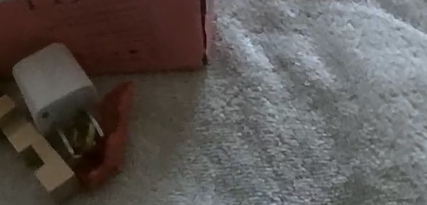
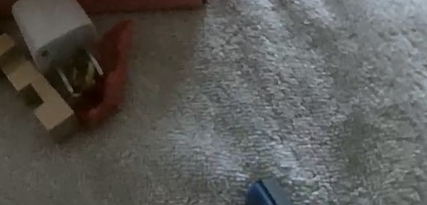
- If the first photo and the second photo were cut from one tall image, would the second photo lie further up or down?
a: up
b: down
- b: down
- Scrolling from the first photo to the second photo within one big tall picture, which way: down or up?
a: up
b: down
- b: down
